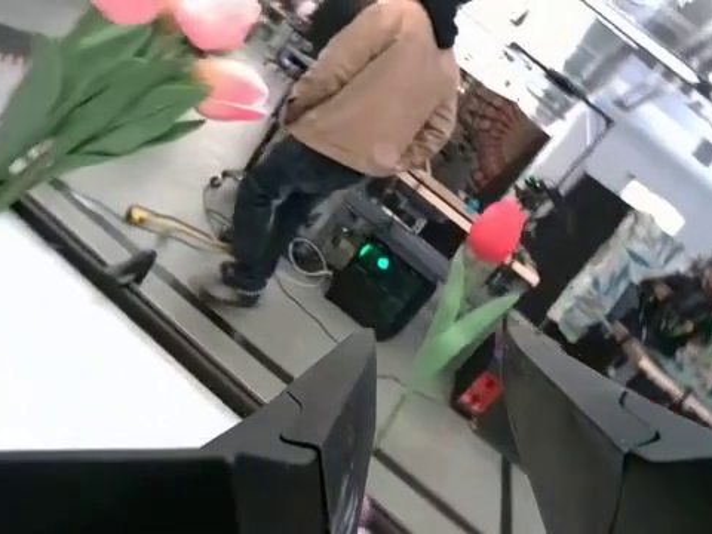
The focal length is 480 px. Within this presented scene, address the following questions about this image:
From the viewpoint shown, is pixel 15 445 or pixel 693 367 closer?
pixel 15 445

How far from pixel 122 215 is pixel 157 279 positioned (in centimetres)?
42.6

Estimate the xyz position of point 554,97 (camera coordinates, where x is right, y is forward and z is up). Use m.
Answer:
(1.467, 3.417, 1.258)

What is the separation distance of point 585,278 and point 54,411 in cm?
354.6

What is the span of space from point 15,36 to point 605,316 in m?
4.30

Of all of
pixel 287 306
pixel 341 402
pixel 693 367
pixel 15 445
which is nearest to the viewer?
pixel 341 402

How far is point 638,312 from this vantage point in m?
3.28

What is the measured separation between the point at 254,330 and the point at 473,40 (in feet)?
9.04

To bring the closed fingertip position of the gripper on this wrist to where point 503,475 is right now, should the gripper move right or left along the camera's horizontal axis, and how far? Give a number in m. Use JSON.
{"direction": "right", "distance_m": 0.749}

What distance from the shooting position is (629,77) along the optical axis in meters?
3.28

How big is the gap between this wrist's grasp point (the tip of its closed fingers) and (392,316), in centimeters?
266.7

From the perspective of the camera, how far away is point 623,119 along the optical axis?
3307mm

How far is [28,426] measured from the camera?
0.37 m

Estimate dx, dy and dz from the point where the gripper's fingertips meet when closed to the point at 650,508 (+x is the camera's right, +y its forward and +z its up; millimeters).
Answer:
(14, -57, -8)

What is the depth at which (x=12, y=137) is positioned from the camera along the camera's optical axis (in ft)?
0.90

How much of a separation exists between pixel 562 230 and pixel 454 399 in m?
1.53

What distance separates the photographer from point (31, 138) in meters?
0.28

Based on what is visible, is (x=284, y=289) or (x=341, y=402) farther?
(x=284, y=289)

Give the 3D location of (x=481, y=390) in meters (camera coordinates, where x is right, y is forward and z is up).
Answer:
(0.694, 2.579, -0.684)

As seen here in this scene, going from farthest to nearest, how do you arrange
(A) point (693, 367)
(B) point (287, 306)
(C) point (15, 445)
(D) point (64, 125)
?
(A) point (693, 367), (B) point (287, 306), (C) point (15, 445), (D) point (64, 125)

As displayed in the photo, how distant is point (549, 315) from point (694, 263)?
108.7 centimetres

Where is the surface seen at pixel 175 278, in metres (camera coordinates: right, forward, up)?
(-0.772, 2.123, -0.049)

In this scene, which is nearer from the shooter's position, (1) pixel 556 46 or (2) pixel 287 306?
(2) pixel 287 306

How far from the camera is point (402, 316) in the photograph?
2.78 metres

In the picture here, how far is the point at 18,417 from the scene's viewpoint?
36.9 centimetres

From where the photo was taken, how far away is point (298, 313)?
8.177ft

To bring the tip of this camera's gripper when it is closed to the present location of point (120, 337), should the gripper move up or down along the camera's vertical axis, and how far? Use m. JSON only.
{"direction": "down", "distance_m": 0.051}
